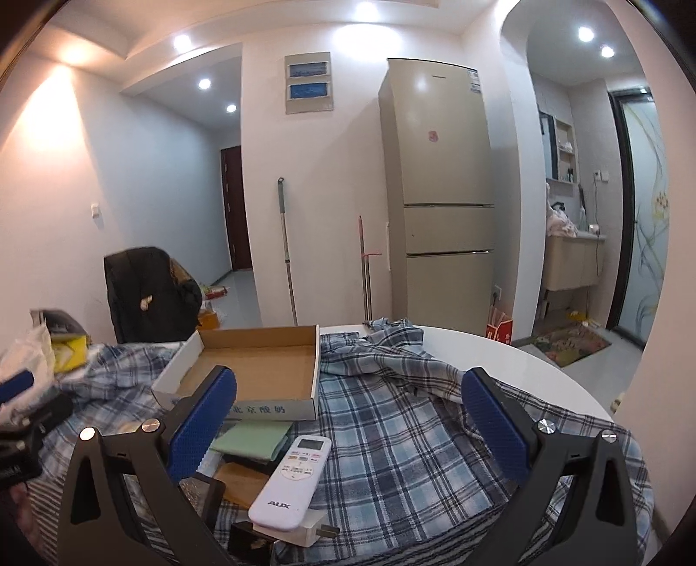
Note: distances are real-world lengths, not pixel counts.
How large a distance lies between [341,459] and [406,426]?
0.286 ft

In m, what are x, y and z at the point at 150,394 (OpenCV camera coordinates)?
(-0.324, 0.170, 0.328)

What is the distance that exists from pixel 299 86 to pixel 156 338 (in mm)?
1834

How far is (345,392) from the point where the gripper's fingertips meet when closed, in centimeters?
24.7

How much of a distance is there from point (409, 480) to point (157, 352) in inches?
18.65

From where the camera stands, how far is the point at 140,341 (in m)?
1.251

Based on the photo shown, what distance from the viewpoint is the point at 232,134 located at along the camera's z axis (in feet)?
11.841

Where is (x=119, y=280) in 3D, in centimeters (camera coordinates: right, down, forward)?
(-130.7, -5.9, 112.5)

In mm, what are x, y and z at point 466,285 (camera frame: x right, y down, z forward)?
(647, -28, 1357)

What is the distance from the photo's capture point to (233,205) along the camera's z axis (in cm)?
399.4

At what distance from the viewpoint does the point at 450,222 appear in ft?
4.078

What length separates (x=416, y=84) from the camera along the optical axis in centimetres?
100.7

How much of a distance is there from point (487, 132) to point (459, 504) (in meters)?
1.517

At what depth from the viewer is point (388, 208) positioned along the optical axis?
1.644 meters

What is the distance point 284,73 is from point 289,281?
147.9 cm

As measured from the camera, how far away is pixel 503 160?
4.361ft

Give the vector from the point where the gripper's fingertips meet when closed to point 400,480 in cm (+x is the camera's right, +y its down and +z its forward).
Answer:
(5.1, 14.8, 8.1)

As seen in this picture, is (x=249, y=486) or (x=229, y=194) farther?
(x=229, y=194)

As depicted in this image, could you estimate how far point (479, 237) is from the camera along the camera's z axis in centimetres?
127.1

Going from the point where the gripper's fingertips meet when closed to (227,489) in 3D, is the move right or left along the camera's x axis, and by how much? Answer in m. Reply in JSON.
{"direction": "left", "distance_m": 0.114}

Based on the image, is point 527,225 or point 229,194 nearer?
point 527,225

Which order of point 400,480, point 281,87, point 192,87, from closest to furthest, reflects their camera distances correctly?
1. point 400,480
2. point 281,87
3. point 192,87

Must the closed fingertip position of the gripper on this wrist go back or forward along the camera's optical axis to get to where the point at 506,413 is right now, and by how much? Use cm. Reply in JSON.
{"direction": "back", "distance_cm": 6.0}

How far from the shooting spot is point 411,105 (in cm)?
105.0

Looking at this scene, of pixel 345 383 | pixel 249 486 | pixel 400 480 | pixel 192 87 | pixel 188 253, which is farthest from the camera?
pixel 188 253

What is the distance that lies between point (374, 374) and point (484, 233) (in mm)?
1202
